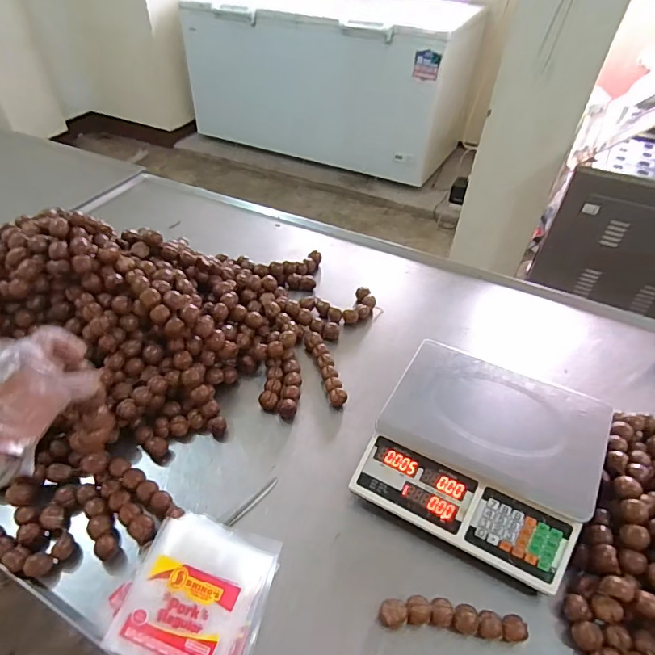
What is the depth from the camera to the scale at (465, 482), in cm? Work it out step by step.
Edges: (380, 413), (594, 512)
True size across the view ≈ 38.5 cm
Size in the image = √((594 − 380)² + (512 − 413)²) = 236 px
Focal length ≈ 460 px
Depth = focal length × true size / size in the image = 460 × 38.5 / 236 = 75.0 cm
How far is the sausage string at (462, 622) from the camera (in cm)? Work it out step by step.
Edges: (378, 609), (527, 626)
True size across the view ≈ 20.5 cm
Size in the image = √((527 − 378)² + (626 − 609)²) = 150 px
Depth = focal length × true size / size in the image = 460 × 20.5 / 150 = 62.9 cm
